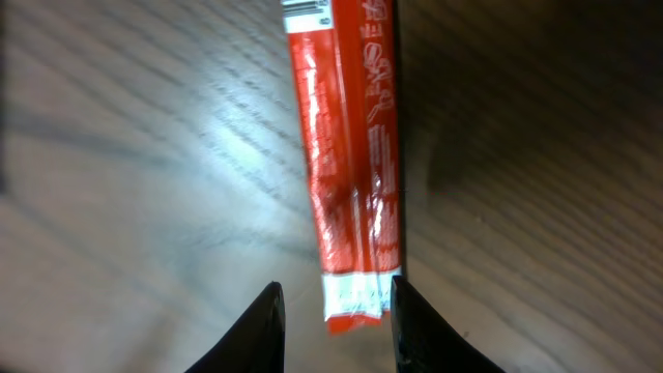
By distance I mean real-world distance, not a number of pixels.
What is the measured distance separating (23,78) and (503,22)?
0.507 feet

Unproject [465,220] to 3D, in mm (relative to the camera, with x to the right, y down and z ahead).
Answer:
(49, 13, 120)

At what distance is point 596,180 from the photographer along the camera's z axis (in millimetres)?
108

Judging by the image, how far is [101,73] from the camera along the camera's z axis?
0.362 feet

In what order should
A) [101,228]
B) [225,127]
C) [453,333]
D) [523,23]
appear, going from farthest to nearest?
[101,228]
[225,127]
[523,23]
[453,333]

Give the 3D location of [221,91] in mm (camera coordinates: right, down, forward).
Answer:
(-35, -30, 109)

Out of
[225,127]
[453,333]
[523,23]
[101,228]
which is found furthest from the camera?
[101,228]

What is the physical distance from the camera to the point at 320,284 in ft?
0.466

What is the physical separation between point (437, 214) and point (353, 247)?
3.3 cm

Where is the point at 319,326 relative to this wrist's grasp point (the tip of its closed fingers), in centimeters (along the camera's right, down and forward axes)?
(-0.4, 3.1, 6.0)

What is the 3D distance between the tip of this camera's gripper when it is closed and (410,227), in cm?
4.7

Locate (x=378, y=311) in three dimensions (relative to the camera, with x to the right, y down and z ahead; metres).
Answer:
(0.020, 0.049, 0.131)

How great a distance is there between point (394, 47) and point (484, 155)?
1.81 inches

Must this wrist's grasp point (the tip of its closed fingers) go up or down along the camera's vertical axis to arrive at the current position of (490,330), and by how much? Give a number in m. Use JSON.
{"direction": "down", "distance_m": 0.028}

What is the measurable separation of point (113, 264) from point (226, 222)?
0.209 ft

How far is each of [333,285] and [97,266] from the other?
111 mm

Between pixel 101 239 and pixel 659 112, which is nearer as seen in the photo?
pixel 659 112

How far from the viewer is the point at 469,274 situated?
0.430ft

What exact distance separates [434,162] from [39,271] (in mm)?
186

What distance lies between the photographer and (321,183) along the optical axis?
106mm

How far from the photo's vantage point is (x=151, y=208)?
0.438 ft

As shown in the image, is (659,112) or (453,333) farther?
(659,112)

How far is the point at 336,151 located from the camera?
100mm

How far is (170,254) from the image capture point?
0.144 m

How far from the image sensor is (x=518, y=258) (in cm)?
12.5

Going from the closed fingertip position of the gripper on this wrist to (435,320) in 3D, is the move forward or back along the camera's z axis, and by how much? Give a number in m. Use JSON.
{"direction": "back", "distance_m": 0.027}
